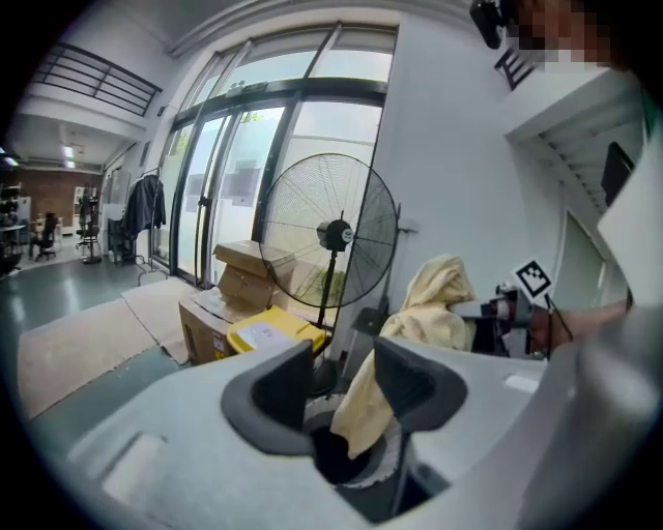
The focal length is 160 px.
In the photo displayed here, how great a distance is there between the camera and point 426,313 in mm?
234

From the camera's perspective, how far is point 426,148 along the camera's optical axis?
0.920m

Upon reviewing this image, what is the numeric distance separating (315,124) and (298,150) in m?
0.346

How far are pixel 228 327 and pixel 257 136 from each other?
192.5 cm

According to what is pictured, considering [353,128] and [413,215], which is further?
[353,128]

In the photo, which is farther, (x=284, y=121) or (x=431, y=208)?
(x=284, y=121)

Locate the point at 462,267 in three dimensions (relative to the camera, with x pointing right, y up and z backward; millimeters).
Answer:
(224, -11, -238)

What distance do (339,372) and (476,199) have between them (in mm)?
1755

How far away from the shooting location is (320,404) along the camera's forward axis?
54.5 centimetres

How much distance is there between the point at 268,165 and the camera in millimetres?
1364

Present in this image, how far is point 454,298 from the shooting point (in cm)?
23.0

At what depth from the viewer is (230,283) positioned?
104.5 centimetres

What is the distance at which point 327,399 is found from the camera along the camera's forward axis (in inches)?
21.70

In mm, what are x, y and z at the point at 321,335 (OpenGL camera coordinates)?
(-85, -385, -761)

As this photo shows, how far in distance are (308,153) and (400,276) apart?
1.433 meters

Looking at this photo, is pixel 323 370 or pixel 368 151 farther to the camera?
pixel 368 151

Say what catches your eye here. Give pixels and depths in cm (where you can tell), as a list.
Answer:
- basket [385, 468]
- cloth [435, 300]: 24.0 cm

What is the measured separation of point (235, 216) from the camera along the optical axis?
153.1cm
